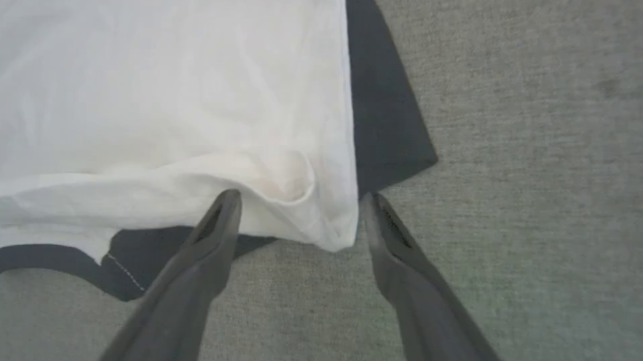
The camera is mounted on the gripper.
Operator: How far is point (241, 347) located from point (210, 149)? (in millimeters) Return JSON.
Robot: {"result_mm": 78}
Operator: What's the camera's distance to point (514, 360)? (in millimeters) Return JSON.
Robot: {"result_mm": 92}
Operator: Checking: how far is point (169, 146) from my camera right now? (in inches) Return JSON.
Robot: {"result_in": 5.3}
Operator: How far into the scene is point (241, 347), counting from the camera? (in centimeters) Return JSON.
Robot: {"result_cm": 12.3}
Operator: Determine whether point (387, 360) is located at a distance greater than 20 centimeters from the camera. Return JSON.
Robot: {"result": false}
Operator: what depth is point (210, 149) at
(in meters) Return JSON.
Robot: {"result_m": 0.129}
